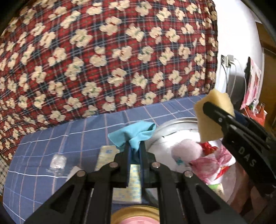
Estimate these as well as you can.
depth at the pink fluffy toy at 186,149 = 22.1 cm
camera depth of the surface at 187,45 = 37.6 cm
d(the pink fluffy toy at 186,149, the yellow sponge at 209,120) = 12.7 cm
the crumpled turquoise cloth at 132,134 distance from lens = 11.3 cm
the round silver basin at 172,127 to the crumpled turquoise cloth at 132,134 straight line = 21.6 cm
camera depth of the surface at 155,52 = 37.4 cm
spatial distance the surface at 99,44 to the blue checked bed sheet at 51,143 = 41.3 cm
farthest of the surface at 190,106 and the round silver basin at 172,127 = the surface at 190,106
